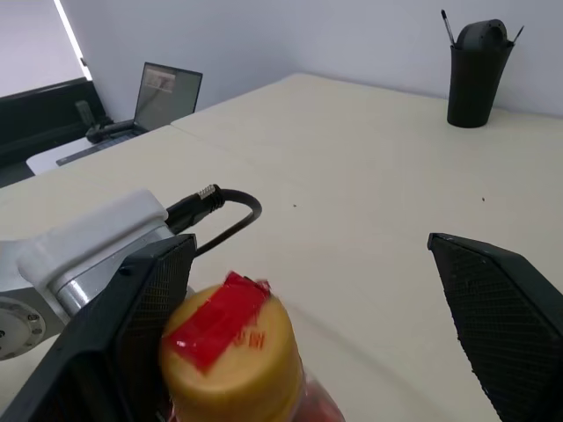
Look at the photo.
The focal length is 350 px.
Of point column 184, row 73 and point column 474, row 22, nearest the camera position is point column 474, row 22.
For point column 54, row 150 versus point column 130, row 209, closer to the camera is point column 130, row 209.
The range from the camera to point column 500, row 37 is 47.5 centimeters.
From the lens, point column 454, row 93 is about 53.5 centimeters away.
Measured from the camera, point column 397, row 364 is 25.8 centimeters away.
Between point column 454, row 93 and point column 130, row 209, the distance is 55.6 centimeters.
